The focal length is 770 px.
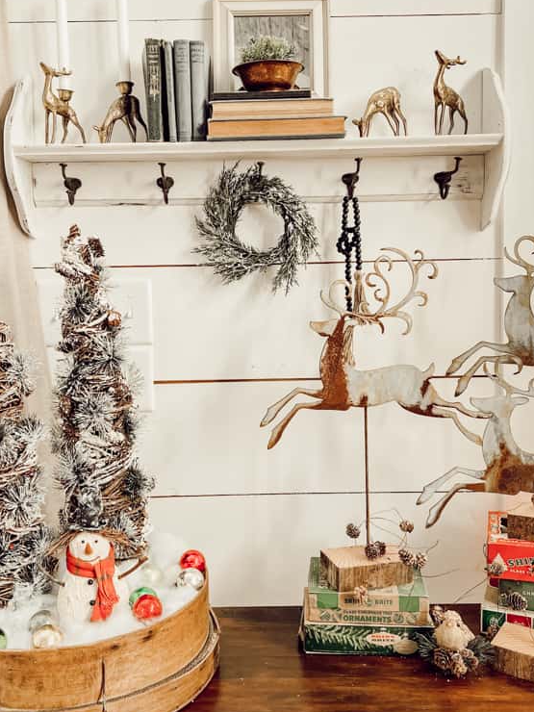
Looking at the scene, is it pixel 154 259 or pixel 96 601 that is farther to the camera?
pixel 154 259

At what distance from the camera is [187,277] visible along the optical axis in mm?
1486

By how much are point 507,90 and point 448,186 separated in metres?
0.20

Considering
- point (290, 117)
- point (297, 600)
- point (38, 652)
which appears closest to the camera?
point (38, 652)

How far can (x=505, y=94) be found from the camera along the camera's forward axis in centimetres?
143

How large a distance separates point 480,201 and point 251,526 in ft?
2.54

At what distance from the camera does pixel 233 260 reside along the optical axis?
1430mm

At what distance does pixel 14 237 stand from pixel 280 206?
49cm

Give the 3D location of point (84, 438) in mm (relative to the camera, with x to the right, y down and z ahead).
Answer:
(-261, 117, 1105)

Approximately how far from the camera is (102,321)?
1107 mm

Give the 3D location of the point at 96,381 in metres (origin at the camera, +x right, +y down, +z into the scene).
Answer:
(-0.24, 0.04, 1.11)

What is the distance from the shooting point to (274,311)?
1.49 m

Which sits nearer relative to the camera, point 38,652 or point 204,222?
point 38,652

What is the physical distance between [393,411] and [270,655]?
0.51 metres

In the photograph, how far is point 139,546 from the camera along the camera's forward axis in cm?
116

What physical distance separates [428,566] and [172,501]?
52 centimetres

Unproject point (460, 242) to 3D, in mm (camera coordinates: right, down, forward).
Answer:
(371, -217, 1477)

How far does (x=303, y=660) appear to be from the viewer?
4.10 ft

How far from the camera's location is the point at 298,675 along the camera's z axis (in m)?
1.20

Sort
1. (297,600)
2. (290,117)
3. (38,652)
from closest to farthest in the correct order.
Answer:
(38,652), (290,117), (297,600)

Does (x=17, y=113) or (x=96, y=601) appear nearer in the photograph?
(x=96, y=601)

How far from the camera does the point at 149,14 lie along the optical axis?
141 cm

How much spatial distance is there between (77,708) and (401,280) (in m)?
0.91
